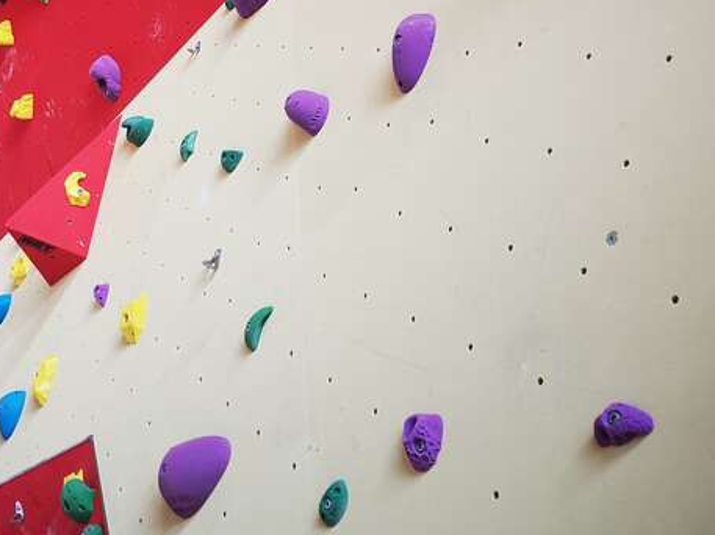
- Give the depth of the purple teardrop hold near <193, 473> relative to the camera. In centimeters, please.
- 490.5 cm
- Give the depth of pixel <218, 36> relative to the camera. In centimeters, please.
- 603.3 cm
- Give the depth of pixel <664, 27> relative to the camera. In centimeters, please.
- 428.4 cm
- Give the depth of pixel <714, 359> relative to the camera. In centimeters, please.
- 396.5 cm
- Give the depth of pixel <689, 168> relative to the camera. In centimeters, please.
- 413.2 cm
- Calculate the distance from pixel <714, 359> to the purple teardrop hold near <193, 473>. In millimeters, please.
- 1894 mm
